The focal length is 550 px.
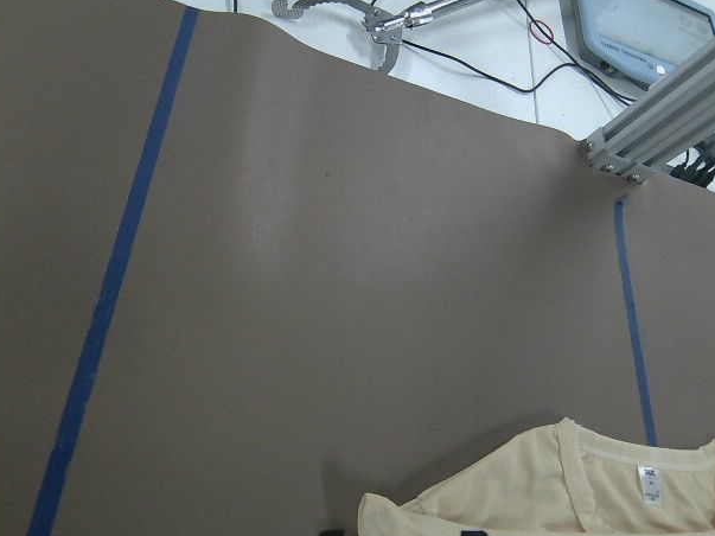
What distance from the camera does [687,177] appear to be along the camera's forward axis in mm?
689

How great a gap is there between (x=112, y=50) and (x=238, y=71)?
0.282 feet

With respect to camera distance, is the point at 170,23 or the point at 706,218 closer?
the point at 170,23

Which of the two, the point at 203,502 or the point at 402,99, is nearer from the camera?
the point at 203,502

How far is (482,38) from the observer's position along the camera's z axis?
0.715 m

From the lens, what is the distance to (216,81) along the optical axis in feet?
1.312

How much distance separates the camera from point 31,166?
327mm

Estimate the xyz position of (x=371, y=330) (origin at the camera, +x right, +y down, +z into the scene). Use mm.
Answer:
(10, 42, 368)

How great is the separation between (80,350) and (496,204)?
0.322m

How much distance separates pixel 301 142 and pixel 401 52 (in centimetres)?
30.4

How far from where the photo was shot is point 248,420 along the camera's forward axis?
31.6 centimetres

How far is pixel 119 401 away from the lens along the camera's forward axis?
0.296 meters

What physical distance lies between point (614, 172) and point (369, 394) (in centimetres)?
33.8

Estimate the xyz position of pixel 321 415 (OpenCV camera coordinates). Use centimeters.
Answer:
(-2.1, 8.9, 33.3)

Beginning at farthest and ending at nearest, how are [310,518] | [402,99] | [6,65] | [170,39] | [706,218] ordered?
1. [706,218]
2. [402,99]
3. [170,39]
4. [6,65]
5. [310,518]

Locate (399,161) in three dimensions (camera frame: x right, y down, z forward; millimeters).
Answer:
(33, -84, 435)

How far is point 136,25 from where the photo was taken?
15.48 inches

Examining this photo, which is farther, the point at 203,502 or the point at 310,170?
the point at 310,170

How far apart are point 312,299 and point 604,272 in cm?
26.6

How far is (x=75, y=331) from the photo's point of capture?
30.1cm

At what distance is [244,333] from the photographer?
335 mm

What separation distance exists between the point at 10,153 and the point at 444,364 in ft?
0.984

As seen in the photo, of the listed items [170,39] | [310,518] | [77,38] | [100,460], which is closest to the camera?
[100,460]
